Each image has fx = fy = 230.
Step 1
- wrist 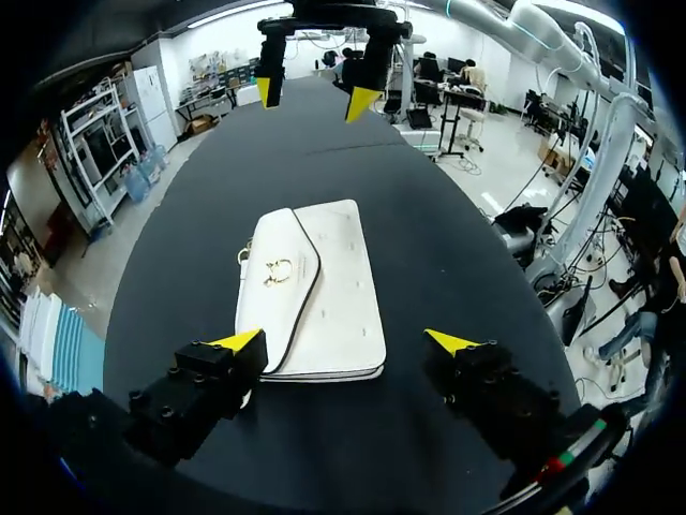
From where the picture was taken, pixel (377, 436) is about 16 cm away.
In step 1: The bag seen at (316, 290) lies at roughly 20 cm from the camera.
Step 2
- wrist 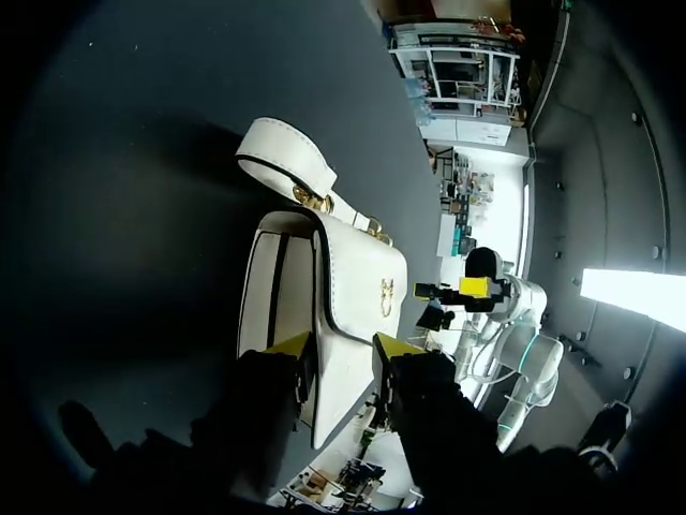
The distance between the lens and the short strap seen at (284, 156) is 9 cm.
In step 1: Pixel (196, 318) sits 24 cm from the camera.
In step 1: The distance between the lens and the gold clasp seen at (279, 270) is 22 cm.
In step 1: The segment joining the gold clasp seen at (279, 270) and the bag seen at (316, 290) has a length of 5 cm.
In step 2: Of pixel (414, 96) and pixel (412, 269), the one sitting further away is pixel (414, 96).
